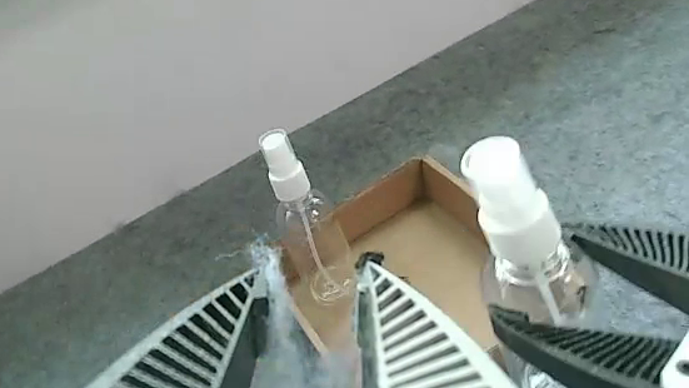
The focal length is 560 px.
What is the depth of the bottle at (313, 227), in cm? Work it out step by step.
Real span: about 4.0 cm
Edges: (281, 239), (337, 220)
Apparent span = sqrt((337 - 281)^2 + (239 - 220)^2) = 59 px
Depth = focal length * real span / apparent span = 560 * 4.0 / 59 = 38.0 cm
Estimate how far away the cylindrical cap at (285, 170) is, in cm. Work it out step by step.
Real span: about 4.5 cm
Edges: (270, 130), (296, 199)
Apparent span = sqrt((296 - 270)^2 + (199 - 130)^2) = 74 px
Depth = focal length * real span / apparent span = 560 * 4.5 / 74 = 34.1 cm
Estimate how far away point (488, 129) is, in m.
0.50
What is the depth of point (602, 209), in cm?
40.8
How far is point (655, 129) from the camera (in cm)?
44.3
